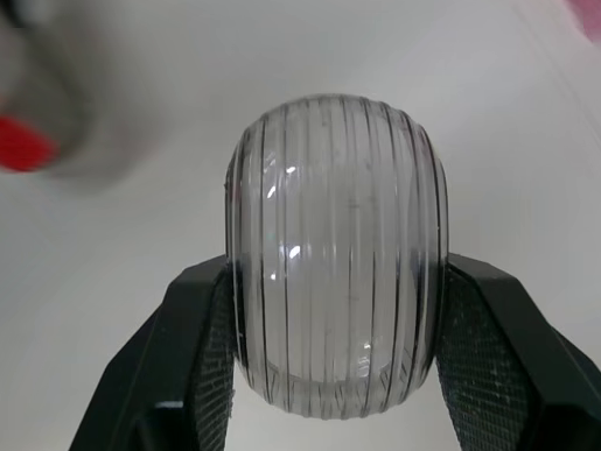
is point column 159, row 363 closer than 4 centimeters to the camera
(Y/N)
N
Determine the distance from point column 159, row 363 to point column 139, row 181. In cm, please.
13.8 centimeters
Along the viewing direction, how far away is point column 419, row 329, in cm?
8.6 centimeters
